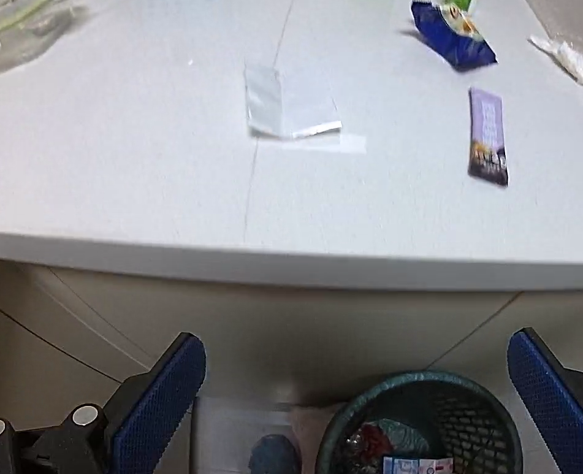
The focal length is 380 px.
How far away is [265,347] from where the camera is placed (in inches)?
15.36

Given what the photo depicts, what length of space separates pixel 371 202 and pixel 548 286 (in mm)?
130

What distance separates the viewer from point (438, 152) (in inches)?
8.64

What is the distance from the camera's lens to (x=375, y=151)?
219 millimetres

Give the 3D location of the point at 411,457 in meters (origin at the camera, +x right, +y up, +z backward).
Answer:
(0.206, -0.413, -0.589)

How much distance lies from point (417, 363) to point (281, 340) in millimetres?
190

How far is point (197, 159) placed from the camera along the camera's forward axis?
0.707ft

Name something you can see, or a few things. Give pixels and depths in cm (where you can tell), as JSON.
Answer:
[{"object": "white counter", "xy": [112, 174], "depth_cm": 21.1}, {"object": "blue snack bag", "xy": [452, 34], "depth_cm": 26.9}, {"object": "purple wrapper", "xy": [487, 135], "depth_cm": 22.3}, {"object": "clear wrapper", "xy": [290, 100]}, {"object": "small white box", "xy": [415, 470], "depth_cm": 50.9}]

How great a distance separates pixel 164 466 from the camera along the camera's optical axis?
0.610 meters

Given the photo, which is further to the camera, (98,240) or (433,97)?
(433,97)

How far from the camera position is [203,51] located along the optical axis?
0.927ft

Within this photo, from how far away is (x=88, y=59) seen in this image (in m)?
0.289

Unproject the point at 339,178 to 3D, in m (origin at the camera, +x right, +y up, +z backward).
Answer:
(0.026, 0.032, -0.207)

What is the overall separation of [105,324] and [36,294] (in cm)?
9.8

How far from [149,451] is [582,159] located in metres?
0.320

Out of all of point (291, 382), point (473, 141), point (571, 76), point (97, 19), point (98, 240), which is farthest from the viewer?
point (291, 382)

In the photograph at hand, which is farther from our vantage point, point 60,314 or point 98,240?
point 60,314

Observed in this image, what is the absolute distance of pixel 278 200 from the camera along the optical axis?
0.199 metres
